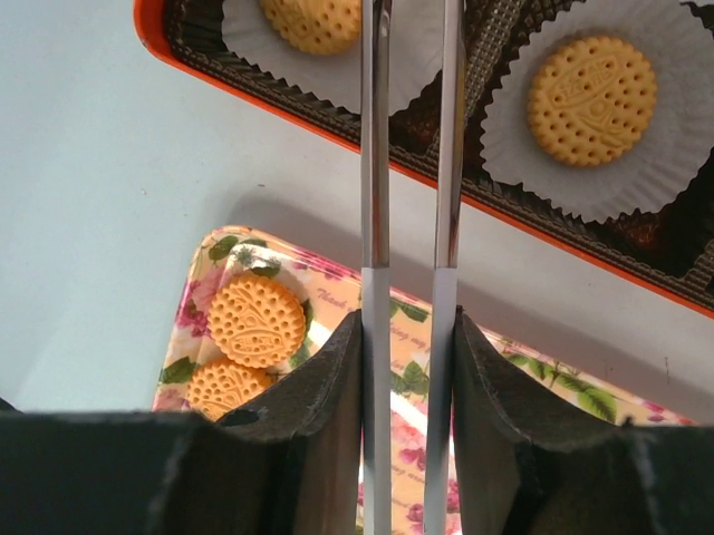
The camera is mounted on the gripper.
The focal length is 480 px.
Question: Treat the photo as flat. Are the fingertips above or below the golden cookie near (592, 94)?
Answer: The fingertips appear below the golden cookie near (592, 94) in the photo.

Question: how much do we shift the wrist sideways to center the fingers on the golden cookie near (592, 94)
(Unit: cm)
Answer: For the golden cookie near (592, 94): 7.0 centimetres right.

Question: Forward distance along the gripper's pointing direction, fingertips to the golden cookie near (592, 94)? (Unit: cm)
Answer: 8.4 centimetres more.

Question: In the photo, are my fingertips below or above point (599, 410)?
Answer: The fingertips appear above point (599, 410) in the photo.

